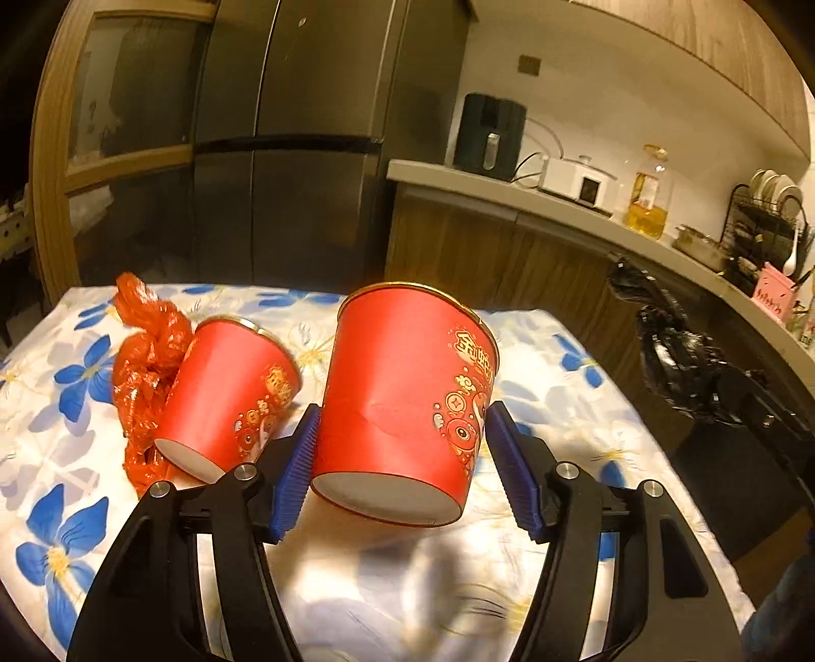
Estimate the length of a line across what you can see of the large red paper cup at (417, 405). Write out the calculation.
True size ≈ 5.5 cm
Opposite edges: (326, 390), (483, 417)
Apparent size = √((483 - 326)² + (417 - 390)²) = 159 px
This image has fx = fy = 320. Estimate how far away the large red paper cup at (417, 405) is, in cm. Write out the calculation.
Distance = focal length × true size / apparent size = 320 × 5.5 / 159 = 11.1 cm
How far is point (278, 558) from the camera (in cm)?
11.5
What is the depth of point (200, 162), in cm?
77.3
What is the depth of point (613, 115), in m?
0.817
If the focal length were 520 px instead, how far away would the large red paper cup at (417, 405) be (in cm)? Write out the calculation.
Distance = focal length × true size / apparent size = 520 × 5.5 / 159 = 18.0 cm
